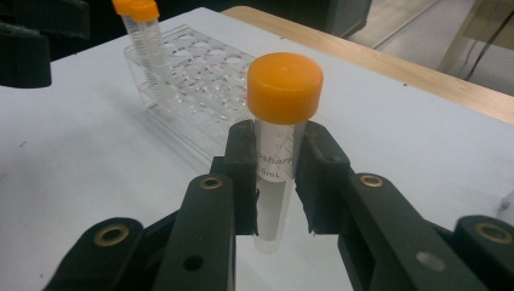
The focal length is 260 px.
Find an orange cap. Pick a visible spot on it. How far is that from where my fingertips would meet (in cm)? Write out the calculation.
Where the fingertips would meet: pixel (277, 160), depth ≈ 11.2 cm
Orange cap: pixel (284, 73), depth ≈ 6.2 cm
Forward = object depth - fingertip depth = 6.2 - 11.2 = -5.0 cm
Right of the fingertips ≈ -0.2 cm
Down from the fingertips ≈ -2.3 cm
Straight-line distance = √(forward² + right² + down²) = √((-5.0)² + (-0.2)² + (-2.3)²) = 5.5 cm
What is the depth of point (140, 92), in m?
0.28
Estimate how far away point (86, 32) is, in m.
0.18
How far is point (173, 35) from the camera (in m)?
0.28
